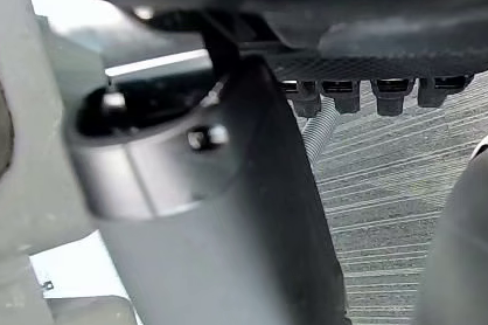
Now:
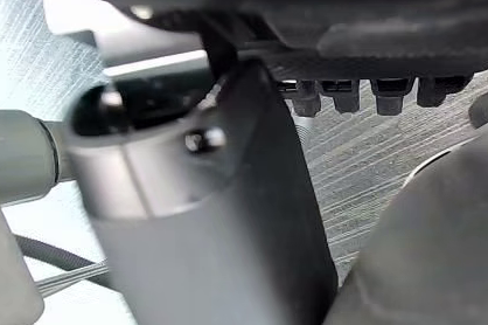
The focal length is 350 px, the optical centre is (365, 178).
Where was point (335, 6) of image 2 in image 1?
on the gripper
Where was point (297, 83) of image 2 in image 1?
on the gripper
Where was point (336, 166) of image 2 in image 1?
[366, 133]
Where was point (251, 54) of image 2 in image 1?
on the gripper
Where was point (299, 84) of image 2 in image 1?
on the gripper
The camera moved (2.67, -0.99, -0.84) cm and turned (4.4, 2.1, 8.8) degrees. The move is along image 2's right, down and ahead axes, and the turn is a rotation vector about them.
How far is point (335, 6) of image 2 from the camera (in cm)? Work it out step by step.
In image 1: it moves with the camera, so can't triangulate
Estimated depth ≈ 4.7 cm
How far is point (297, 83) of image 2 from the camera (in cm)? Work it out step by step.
In image 1: it moves with the camera, so can't triangulate
Estimated depth ≈ 11.1 cm
